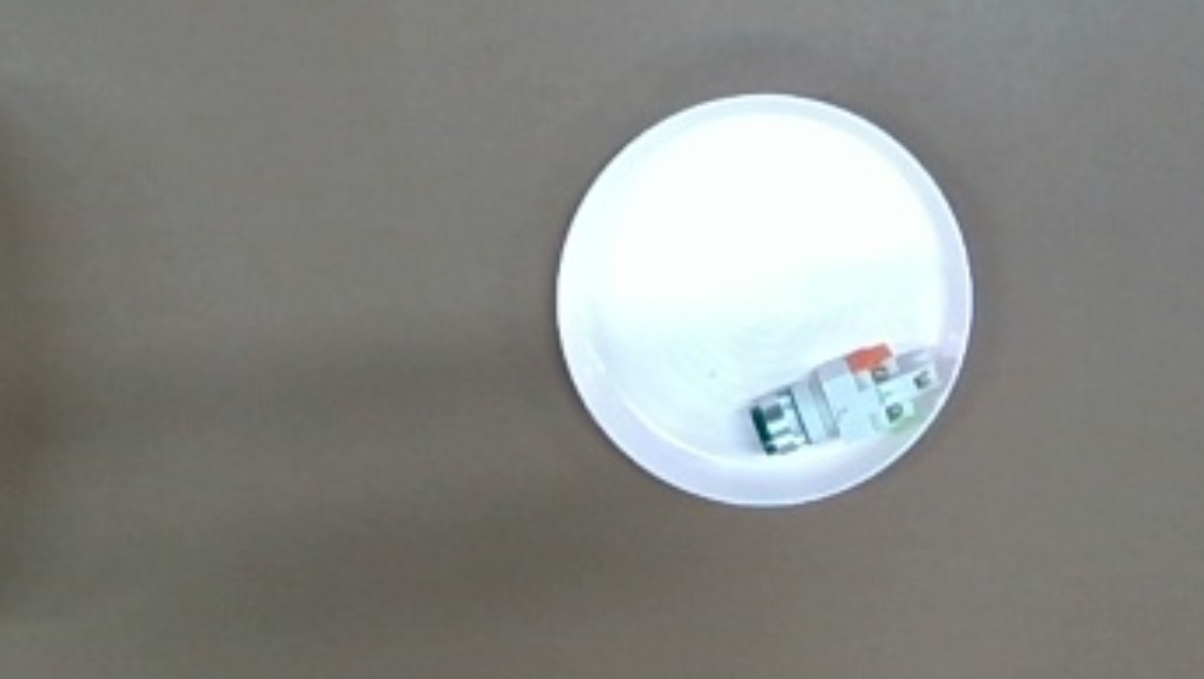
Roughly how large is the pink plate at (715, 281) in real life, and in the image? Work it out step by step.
Real size ≈ 18.6 cm
Edges: (558, 301), (971, 301)
Size in pixels = 971 - 558 = 413 px
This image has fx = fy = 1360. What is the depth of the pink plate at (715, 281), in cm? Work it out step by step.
Depth = focal length × real size / size in pixels = 1360 × 18.6 / 413 = 61.2 cm
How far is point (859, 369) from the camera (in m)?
0.609
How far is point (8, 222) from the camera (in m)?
0.627
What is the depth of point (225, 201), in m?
0.624
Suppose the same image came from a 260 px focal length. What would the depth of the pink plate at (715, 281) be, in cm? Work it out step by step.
Depth = focal length × real size / size in pixels = 260 × 18.6 / 413 = 11.7 cm
